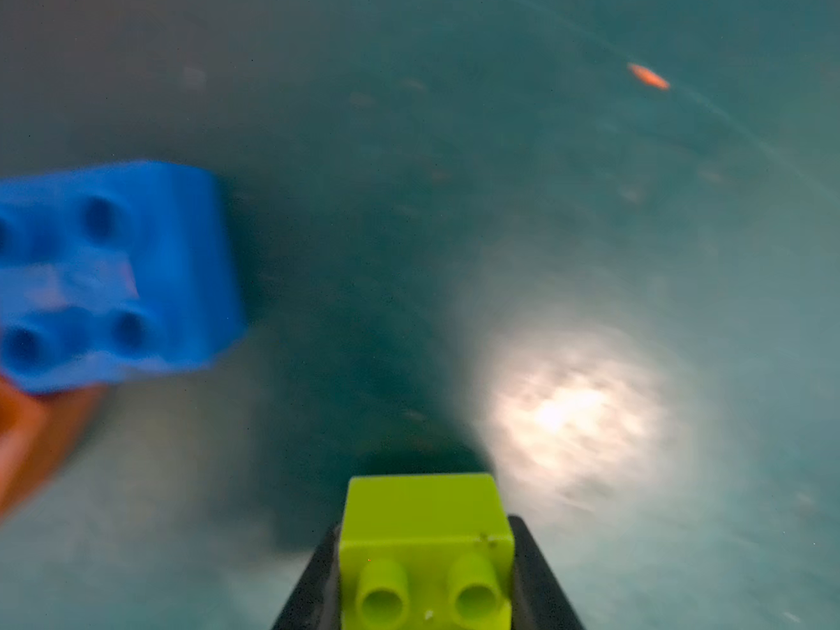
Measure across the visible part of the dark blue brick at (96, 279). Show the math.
Real span ≈ 3.3 cm
Edges: (79, 169), (113, 381)
Span in the image = sqrt((113 - 79)^2 + (381 - 169)^2) = 215 px
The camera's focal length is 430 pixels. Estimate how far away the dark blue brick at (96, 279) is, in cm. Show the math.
Distance = focal length * real span / span in the image = 430 * 3.3 / 215 = 6.6 cm
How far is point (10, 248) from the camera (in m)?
0.068
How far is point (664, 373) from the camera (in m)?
0.097
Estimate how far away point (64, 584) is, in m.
0.098
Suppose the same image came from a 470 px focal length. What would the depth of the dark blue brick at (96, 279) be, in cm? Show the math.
Distance = focal length * real span / span in the image = 470 * 3.3 / 215 = 7.2 cm
